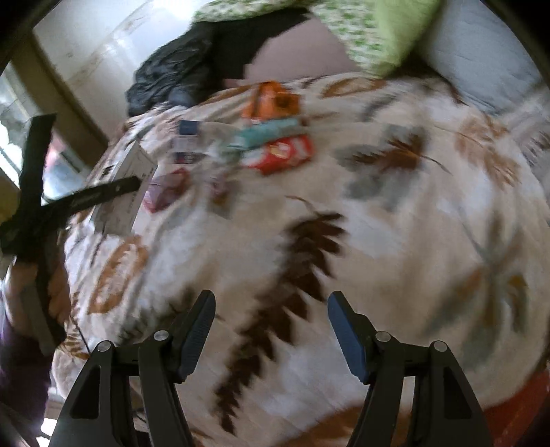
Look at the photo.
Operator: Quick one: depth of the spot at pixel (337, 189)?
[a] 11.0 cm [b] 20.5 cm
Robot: b
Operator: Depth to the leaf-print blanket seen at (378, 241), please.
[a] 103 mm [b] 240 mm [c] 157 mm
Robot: c
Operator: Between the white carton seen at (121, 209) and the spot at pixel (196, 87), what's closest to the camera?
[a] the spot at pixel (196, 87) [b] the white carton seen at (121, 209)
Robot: b
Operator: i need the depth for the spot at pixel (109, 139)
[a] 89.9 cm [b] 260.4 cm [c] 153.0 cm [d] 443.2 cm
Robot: a
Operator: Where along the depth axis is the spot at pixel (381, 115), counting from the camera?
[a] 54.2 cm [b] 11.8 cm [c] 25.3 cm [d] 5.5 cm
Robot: c
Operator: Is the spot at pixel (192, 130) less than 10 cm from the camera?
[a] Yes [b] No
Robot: b
